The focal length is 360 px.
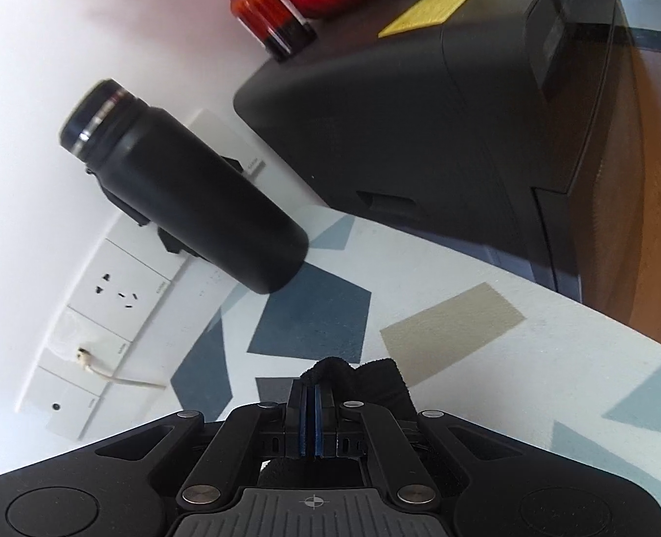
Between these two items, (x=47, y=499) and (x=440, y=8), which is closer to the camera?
(x=47, y=499)

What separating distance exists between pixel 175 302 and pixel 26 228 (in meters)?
0.19

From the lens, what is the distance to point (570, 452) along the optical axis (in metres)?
0.13

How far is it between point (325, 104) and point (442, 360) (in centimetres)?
18.0

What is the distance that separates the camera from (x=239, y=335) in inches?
13.65

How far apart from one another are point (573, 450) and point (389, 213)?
23.8cm

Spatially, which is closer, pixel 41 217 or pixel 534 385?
pixel 534 385

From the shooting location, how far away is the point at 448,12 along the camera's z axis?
5.34 inches

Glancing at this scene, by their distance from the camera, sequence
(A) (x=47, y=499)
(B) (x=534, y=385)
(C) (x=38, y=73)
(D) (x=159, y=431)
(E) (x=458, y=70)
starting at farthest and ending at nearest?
1. (C) (x=38, y=73)
2. (B) (x=534, y=385)
3. (E) (x=458, y=70)
4. (D) (x=159, y=431)
5. (A) (x=47, y=499)

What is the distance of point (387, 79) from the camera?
6.81 inches

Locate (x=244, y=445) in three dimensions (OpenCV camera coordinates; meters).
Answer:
(-0.018, 0.038, 0.070)

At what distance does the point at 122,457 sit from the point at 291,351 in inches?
9.02

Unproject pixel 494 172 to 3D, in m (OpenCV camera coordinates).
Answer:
(0.089, -0.053, 0.180)

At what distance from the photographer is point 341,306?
28.5cm

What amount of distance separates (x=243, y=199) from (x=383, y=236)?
0.400ft

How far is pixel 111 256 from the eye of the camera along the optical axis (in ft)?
1.07

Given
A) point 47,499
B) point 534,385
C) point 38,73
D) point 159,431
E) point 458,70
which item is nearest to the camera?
point 47,499

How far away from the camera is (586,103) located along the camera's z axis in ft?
0.49

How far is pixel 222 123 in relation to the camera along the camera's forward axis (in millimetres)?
349

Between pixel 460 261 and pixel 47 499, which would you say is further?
pixel 460 261

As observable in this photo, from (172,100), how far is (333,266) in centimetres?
23.0

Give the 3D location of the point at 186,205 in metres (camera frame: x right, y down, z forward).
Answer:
(-0.115, -0.053, 0.276)

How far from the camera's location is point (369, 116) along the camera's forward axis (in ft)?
0.70
